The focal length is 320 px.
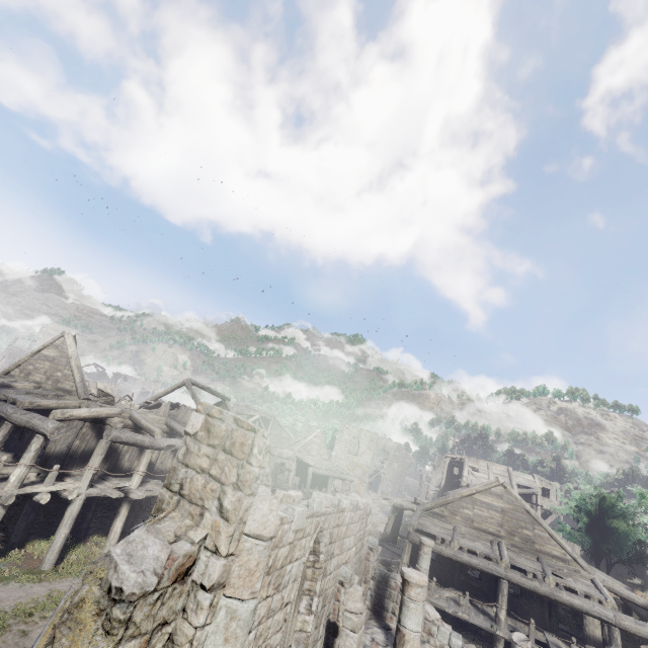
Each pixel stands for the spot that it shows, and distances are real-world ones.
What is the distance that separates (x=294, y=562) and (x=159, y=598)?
417cm

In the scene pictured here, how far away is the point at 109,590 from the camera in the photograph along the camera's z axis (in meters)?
3.19

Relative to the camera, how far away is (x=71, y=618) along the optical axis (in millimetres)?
3193

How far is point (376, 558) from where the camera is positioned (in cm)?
1555

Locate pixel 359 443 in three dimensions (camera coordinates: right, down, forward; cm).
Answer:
(556, 1855, 5009)

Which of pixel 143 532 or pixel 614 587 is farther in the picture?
pixel 614 587

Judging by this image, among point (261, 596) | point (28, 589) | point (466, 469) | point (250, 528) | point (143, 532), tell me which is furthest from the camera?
point (466, 469)

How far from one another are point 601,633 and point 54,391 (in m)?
28.7

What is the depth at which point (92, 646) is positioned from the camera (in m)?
3.04

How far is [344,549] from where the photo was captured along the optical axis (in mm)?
10938

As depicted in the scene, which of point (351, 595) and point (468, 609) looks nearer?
point (351, 595)

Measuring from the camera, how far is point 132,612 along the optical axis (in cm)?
317

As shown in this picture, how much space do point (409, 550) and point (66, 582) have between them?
15031 millimetres

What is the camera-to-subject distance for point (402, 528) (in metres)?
44.5

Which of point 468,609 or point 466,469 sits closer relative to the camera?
point 468,609

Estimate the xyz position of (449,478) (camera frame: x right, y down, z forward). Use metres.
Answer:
(16.58, 20.48, 42.97)

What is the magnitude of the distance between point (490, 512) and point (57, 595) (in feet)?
65.6

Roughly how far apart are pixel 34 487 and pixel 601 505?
35573mm

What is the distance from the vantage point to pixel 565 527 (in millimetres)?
24547

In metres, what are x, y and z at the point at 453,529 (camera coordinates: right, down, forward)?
(7.32, 11.62, 18.36)

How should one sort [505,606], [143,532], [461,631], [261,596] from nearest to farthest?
[143,532]
[261,596]
[505,606]
[461,631]

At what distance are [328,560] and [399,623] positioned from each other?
2754 mm

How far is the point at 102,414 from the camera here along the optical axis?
44.4ft
